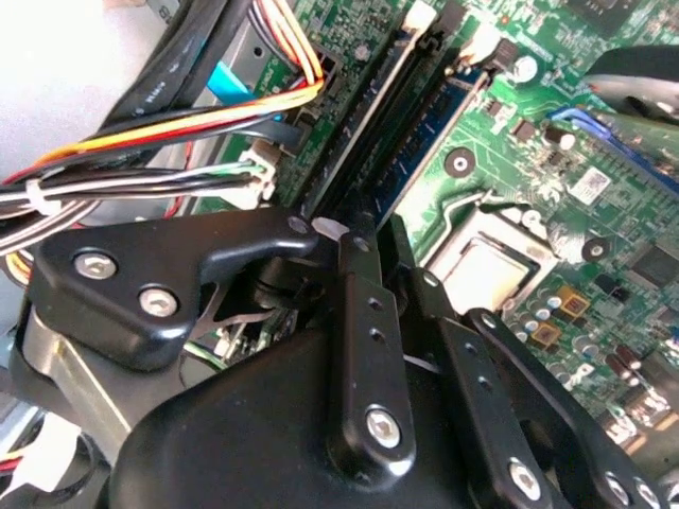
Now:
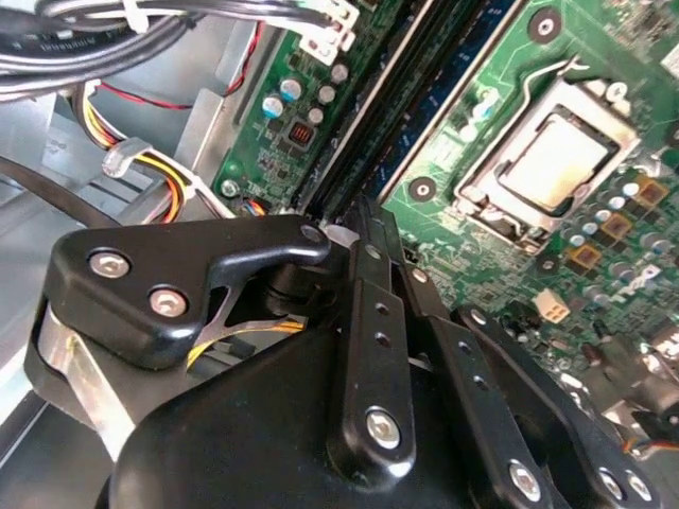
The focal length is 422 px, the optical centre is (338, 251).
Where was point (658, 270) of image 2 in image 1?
[592, 368]
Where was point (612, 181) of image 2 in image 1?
[538, 293]
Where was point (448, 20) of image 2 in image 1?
[367, 162]
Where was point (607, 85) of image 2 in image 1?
[522, 212]
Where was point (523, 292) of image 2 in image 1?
hidden
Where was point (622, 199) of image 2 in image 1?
[547, 311]
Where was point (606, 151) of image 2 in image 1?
[528, 269]
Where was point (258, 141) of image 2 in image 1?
hidden
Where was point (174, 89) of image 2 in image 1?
[113, 212]
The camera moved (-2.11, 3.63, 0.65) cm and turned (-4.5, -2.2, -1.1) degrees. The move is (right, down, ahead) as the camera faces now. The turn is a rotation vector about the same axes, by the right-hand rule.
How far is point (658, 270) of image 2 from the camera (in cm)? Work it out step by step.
Same point in image 1: (592, 368)
Lens distortion: small
Corrected for the turn = (592, 368) rotated by (4.5, 2.2, 1.1) degrees = (607, 340)
Disparity in y = 340 - 270 = 70 px
Pixels from centre = 340 - 251 = 89 px
Depth = (focal length * move down - pixels from centre * move ahead) / disparity = (422 * 3.63 - 89 * 0.65) / 70 = (1531.86 - 57.85) / 70 = 1474.01 / 70 = 21.1 cm
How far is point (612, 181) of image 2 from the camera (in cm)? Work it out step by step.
Same point in image 1: (538, 293)
Lens distortion: small
Corrected for the turn = (538, 293) rotated by (4.5, 2.2, 1.1) degrees = (557, 264)
Disparity in y = 264 - 181 = 83 px
Pixels from centre = 264 - 251 = 13 px
Depth = (focal length * move down - pixels from centre * move ahead) / disparity = (422 * 3.63 - 13 * 0.65) / 83 = (1531.86 - 8.45) / 83 = 1523.41 / 83 = 18.4 cm
